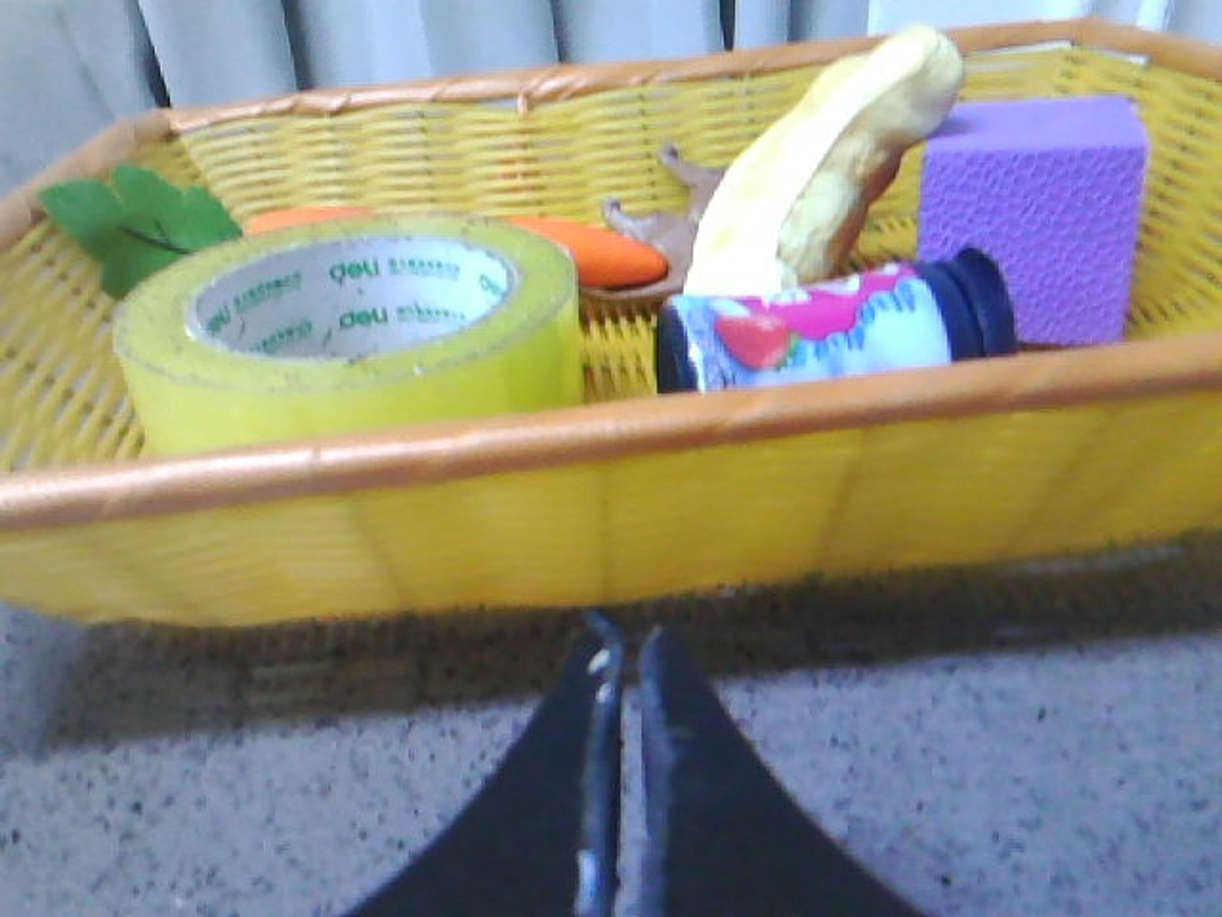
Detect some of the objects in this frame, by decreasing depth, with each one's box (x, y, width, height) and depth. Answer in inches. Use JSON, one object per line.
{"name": "orange carrot", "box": [508, 216, 160, 72], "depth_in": 12.9}
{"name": "orange carrot", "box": [244, 204, 130, 31], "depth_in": 12.5}
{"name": "yellow tape roll", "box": [115, 216, 467, 239], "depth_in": 11.0}
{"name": "purple cube", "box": [918, 96, 231, 250], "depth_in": 10.6}
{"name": "blue bottle", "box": [655, 248, 363, 146], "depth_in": 8.6}
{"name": "yellow basket", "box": [0, 19, 1222, 606], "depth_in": 6.5}

